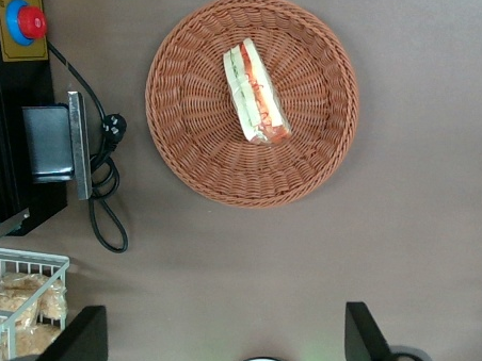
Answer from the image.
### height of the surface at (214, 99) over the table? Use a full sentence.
Relative to the table, the height of the surface at (214, 99) is 1.5 cm.

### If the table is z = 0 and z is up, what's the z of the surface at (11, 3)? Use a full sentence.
The surface at (11, 3) is 9.1 cm above the table.

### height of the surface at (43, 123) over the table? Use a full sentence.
The surface at (43, 123) is 7.7 cm above the table.

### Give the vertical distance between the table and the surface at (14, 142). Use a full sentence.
The surface at (14, 142) is 10.9 cm above the table.

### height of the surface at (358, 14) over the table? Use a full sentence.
Measured up from the table, the surface at (358, 14) is at 0.0 cm.

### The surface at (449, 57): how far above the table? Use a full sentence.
The surface at (449, 57) is 0.0 cm above the table.

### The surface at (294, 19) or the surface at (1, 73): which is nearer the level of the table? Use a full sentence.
Of the surface at (294, 19) and the surface at (1, 73), the surface at (294, 19) is lower.

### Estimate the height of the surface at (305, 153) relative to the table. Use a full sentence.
The surface at (305, 153) is 2.1 cm above the table.

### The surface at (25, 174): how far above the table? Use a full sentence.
The surface at (25, 174) is 9.6 cm above the table.

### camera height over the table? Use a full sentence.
The lens's height over the table is 61.8 cm.

